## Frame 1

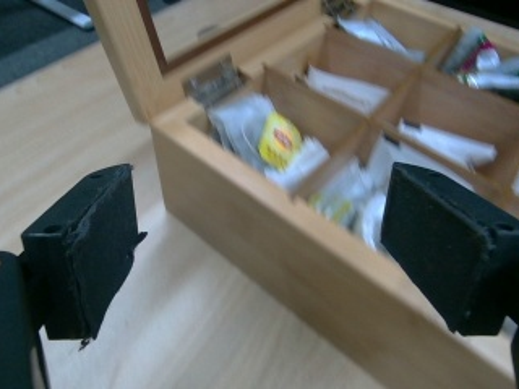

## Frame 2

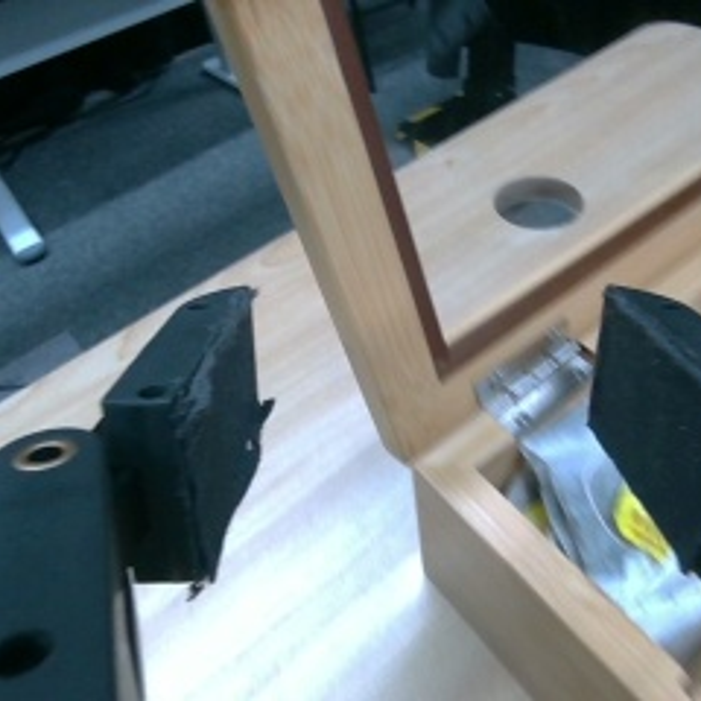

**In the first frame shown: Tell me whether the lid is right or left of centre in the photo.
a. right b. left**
b. left

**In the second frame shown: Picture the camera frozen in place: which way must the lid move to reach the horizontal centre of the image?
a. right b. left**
b. left

